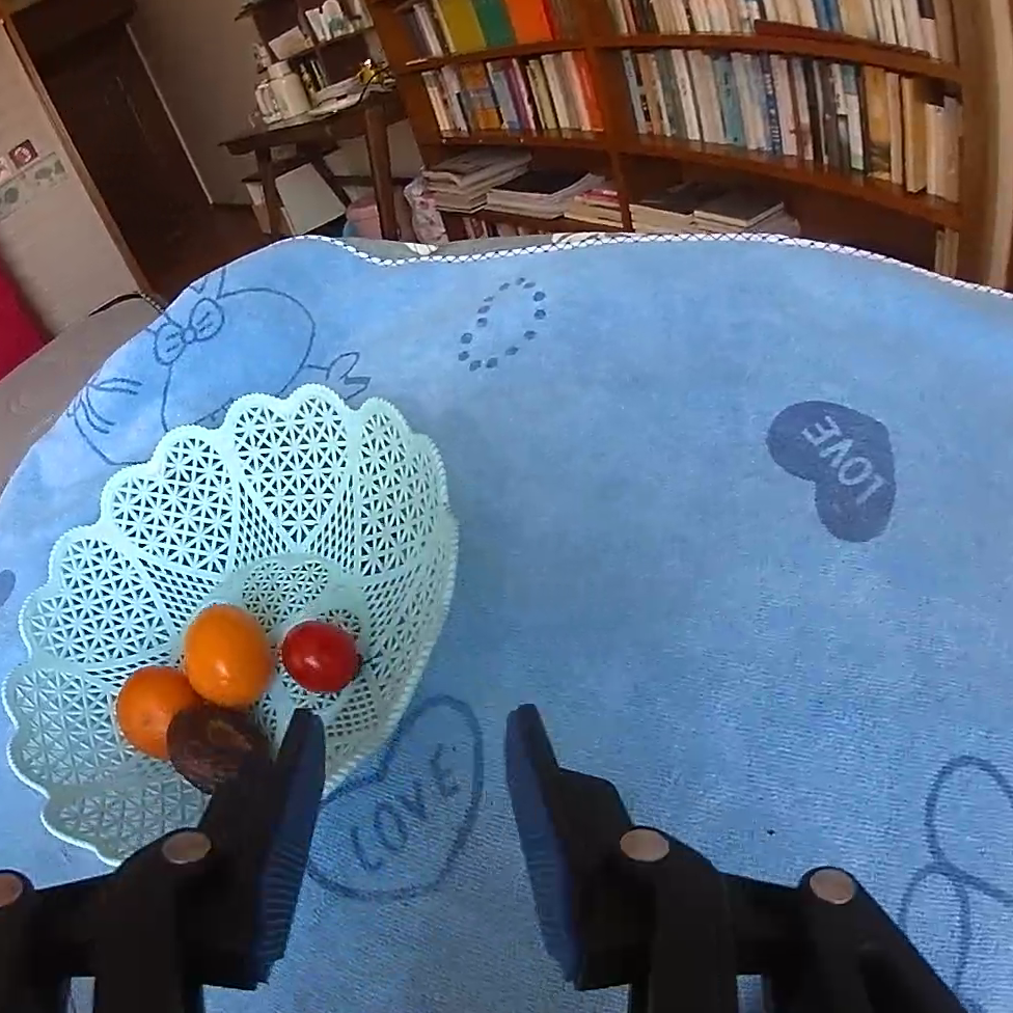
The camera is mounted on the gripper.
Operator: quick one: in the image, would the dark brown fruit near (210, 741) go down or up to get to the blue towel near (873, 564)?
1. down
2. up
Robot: 2
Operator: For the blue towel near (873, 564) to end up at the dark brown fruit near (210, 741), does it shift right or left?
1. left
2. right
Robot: 1
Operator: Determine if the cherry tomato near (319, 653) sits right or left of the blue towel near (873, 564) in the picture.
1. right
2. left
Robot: 2
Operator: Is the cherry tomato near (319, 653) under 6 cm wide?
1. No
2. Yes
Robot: 2
